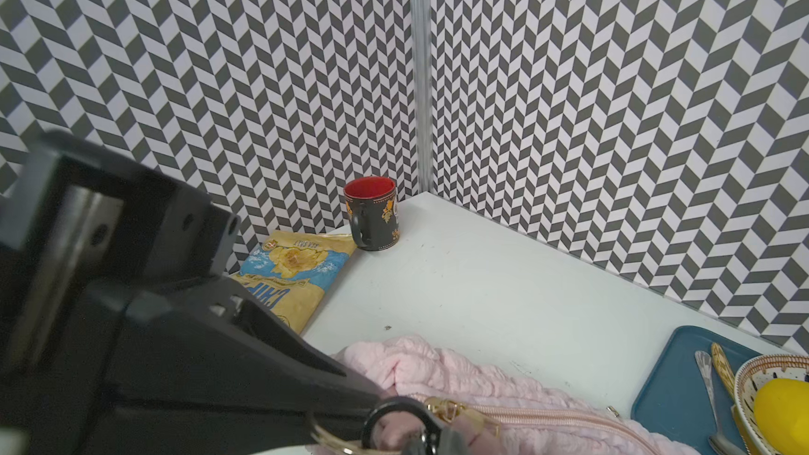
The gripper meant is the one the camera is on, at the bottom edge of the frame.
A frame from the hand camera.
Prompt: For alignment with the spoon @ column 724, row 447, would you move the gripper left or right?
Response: Right.

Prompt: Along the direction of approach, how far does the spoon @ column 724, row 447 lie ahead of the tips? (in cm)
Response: 14.2 centimeters.

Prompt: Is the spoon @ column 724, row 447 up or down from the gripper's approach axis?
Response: Down.

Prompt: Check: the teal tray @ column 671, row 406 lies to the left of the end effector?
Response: No.

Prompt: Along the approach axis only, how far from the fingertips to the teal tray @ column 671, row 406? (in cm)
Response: 19.3 centimeters.

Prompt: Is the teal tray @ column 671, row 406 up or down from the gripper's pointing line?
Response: Down.

